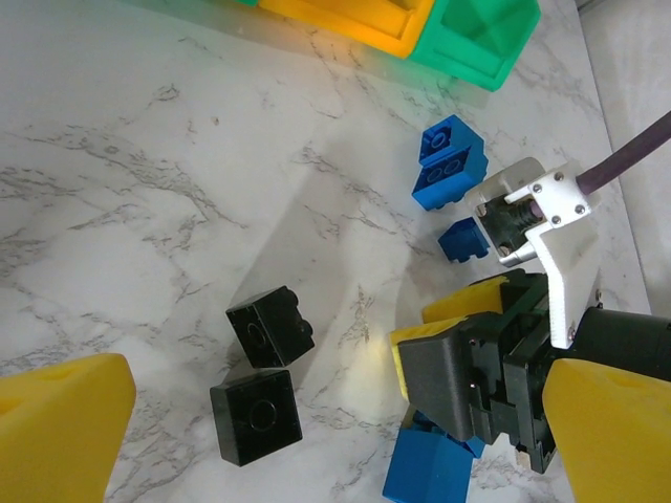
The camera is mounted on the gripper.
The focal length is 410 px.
Input: camera distance: the bottom blue lego near [429, 475] less than pixel [122, 437]? True or false?
Output: False.
Input: How far does the camera sit from pixel [51, 81], in cm?
Output: 17.8 centimetres.
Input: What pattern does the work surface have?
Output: Grey marble-like veins on white
Input: How far is the marble table near [158, 157] from me, looking through this camera, in cm?
Output: 19.9 centimetres.
Input: What depth would a depth sensor at the camera report for the small blue lego near [463, 239], in cm?
Output: 29.7 centimetres.
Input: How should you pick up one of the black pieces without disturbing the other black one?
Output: Grip it gently by two opposite sides that are clear of its neighbour, then lift it straight up.
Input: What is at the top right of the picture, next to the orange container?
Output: It is a green open plastic bin.
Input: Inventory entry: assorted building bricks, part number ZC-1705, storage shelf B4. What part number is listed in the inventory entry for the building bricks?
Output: ZC-1705
